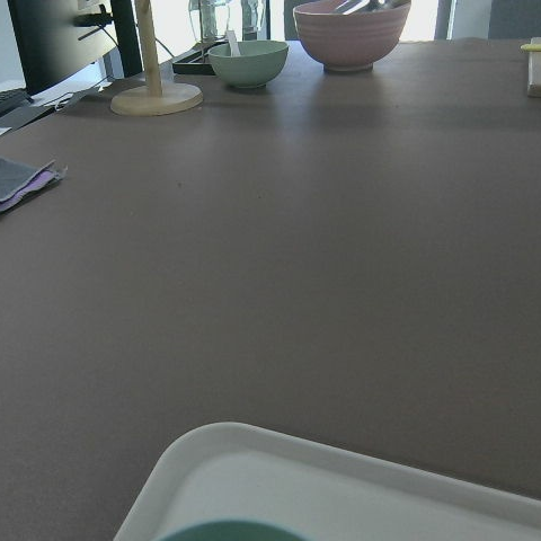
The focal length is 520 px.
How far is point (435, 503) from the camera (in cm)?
22.7
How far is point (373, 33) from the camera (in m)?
0.830
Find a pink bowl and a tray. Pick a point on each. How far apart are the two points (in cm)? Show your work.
Pink bowl: at (344, 42), depth ≈ 84.3 cm
Tray: at (227, 470), depth ≈ 25.2 cm
Gap in the image plane ≈ 51.4 cm
Depth gap = 84.3 - 25.2 = 59.1 cm
Total distance = √(gap in the image plane² + depth gap²) = √(51.4² + 59.1²) = 78.3 cm
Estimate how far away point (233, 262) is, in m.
0.416
